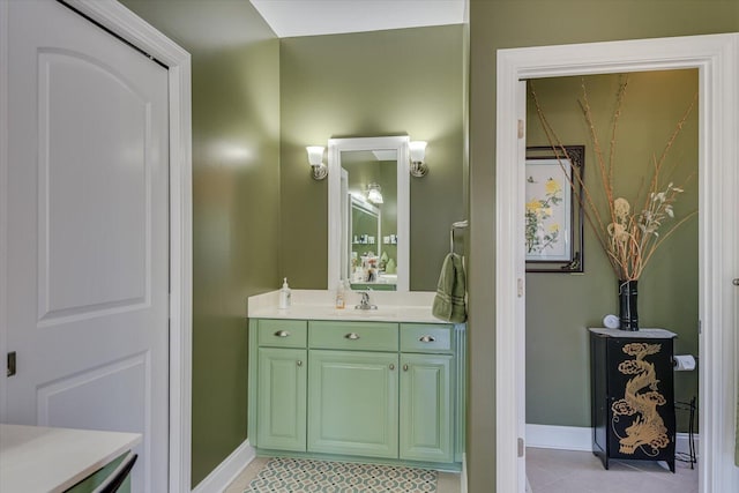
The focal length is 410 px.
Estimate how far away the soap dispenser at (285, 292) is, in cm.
291.6
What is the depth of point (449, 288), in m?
2.238
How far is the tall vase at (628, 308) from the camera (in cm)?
257.8
